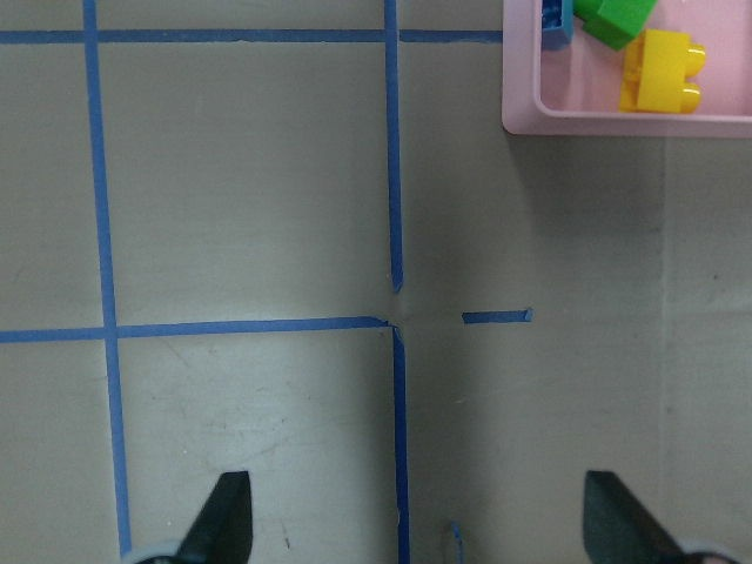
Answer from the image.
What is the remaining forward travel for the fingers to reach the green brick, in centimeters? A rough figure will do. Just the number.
30
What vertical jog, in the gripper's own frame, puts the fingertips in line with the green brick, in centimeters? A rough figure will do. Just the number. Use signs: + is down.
-23
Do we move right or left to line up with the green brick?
right
